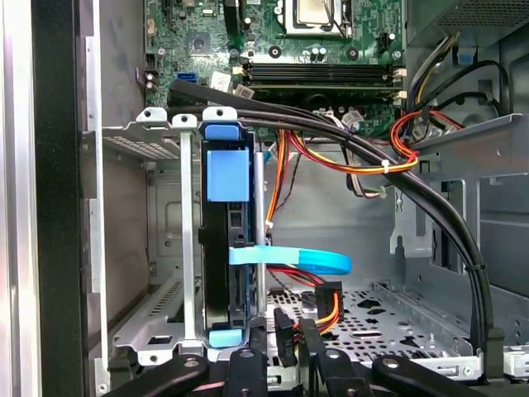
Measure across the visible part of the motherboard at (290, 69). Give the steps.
Real size ≈ 23.4 cm
Opposite edges: (145, 69), (401, 69)
Size in pixels = 401 - 145 = 256 px
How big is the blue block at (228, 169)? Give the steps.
Real size ≈ 2.5 cm
Opposite edges: (228, 150), (228, 201)
Size in pixels = 201 - 150 = 51 px
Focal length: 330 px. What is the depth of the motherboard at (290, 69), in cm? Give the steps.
Depth = focal length · real size / size in pixels = 330 · 23.4 / 256 = 30.2 cm
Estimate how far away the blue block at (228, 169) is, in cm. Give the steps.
Depth = focal length · real size / size in pixels = 330 · 2.5 / 51 = 16.2 cm
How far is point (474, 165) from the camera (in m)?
0.221
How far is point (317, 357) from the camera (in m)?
0.113
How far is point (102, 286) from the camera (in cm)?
15.3
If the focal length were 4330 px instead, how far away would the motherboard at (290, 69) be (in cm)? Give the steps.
Depth = focal length · real size / size in pixels = 4330 · 23.4 / 256 = 395.8 cm
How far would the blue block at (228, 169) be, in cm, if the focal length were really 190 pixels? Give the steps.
Depth = focal length · real size / size in pixels = 190 · 2.5 / 51 = 9.3 cm
